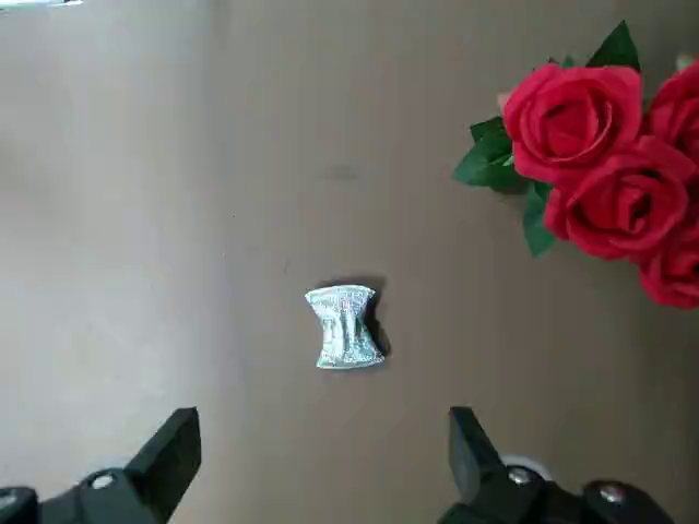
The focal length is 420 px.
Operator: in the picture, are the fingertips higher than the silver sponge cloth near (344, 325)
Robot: no
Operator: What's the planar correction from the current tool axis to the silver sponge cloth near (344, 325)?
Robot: 0.2 centimeters left / 7.8 centimeters down
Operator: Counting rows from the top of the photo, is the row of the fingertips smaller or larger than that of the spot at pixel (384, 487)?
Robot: smaller
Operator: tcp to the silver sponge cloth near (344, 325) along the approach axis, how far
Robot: 41.4 centimeters
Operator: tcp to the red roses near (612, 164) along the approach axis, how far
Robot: 7.2 centimeters
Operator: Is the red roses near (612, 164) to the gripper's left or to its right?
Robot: right
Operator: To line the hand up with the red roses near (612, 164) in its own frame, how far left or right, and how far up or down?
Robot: 14.2 centimeters right / 9.8 centimeters up
